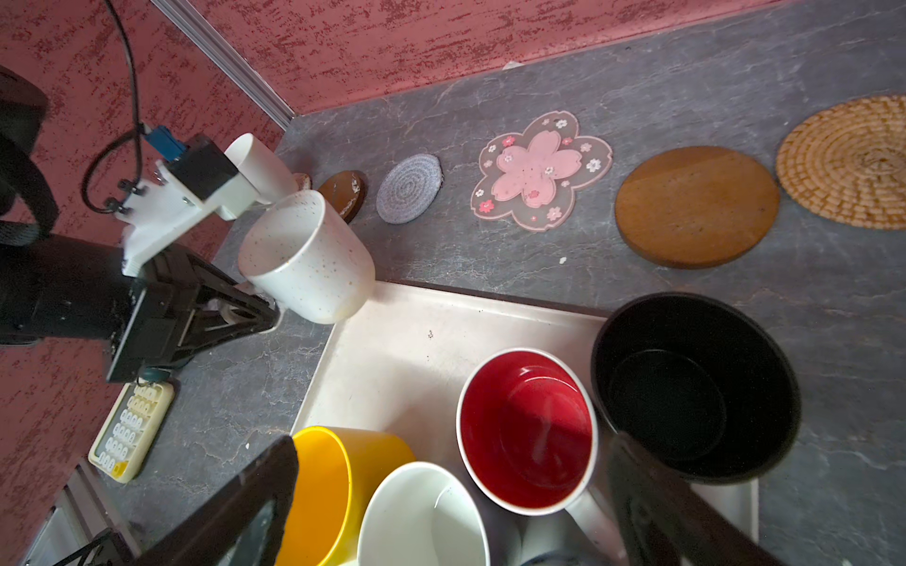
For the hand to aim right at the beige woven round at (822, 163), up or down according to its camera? up
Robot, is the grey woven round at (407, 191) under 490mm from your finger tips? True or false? True
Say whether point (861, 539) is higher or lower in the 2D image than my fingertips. Lower
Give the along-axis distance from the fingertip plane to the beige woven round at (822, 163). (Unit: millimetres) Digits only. 190
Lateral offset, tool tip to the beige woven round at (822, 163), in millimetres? right 283
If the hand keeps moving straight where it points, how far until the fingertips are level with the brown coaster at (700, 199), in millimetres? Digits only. 202
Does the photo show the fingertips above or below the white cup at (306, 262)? Below
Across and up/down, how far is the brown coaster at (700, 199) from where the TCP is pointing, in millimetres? right 208, then up 24
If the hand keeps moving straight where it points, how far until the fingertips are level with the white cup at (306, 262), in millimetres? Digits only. 174
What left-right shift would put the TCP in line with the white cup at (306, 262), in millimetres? left 117
